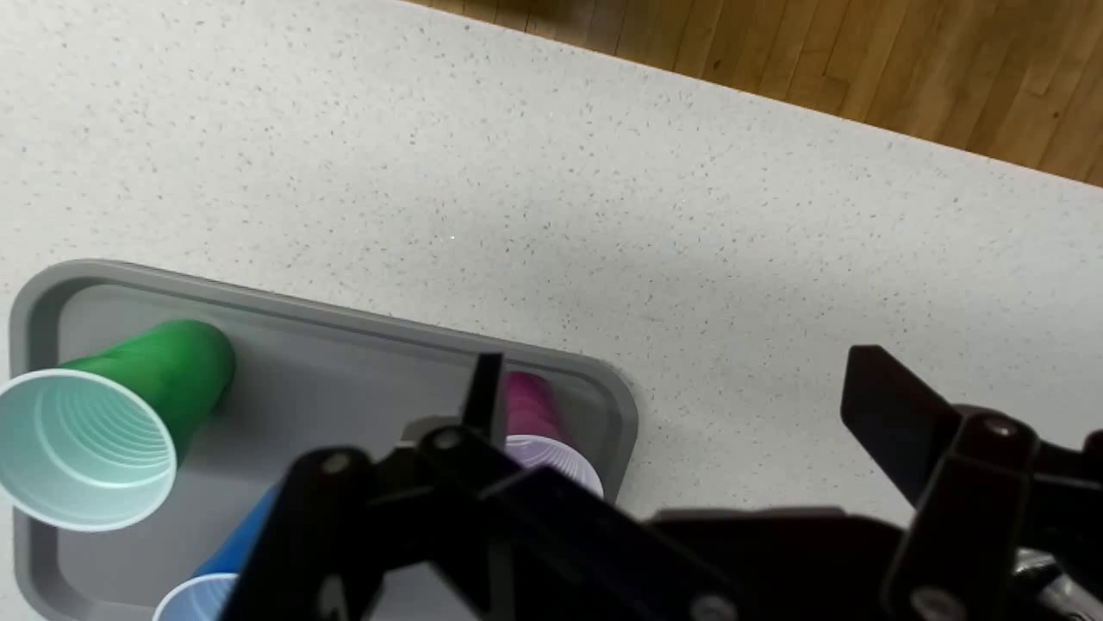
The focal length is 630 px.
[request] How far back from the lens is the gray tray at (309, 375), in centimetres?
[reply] Approximately 43.6 centimetres.
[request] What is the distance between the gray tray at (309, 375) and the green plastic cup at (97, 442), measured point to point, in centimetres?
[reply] Approximately 12.3 centimetres.
